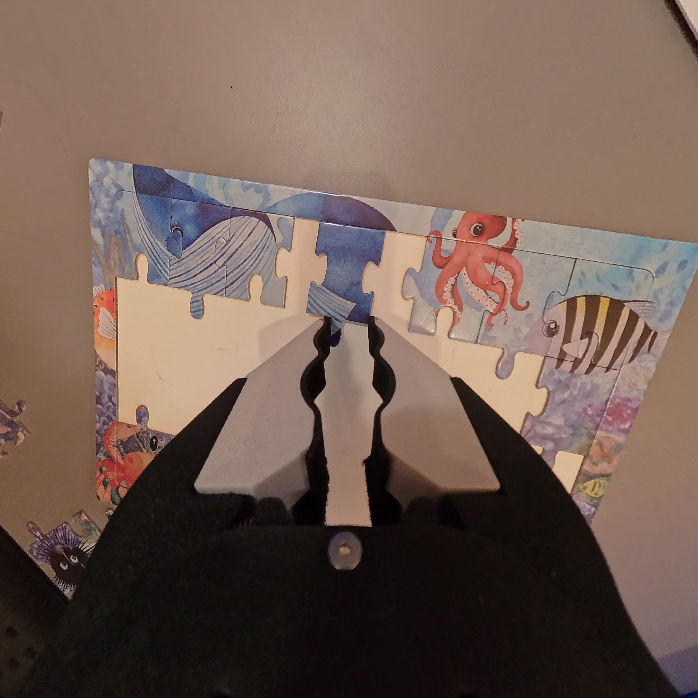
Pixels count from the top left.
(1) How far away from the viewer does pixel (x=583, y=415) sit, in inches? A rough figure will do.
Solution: Pixel (x=583, y=415) sits about 6 inches away.
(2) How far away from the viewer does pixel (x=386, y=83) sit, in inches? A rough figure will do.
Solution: Pixel (x=386, y=83) sits about 5 inches away.
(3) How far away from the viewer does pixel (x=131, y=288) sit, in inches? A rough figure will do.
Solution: Pixel (x=131, y=288) sits about 7 inches away.
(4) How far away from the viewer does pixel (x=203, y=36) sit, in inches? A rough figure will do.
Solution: Pixel (x=203, y=36) sits about 6 inches away.
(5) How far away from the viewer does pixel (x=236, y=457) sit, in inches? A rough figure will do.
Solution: Pixel (x=236, y=457) sits about 3 inches away.
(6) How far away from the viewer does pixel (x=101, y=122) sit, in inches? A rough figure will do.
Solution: Pixel (x=101, y=122) sits about 6 inches away.
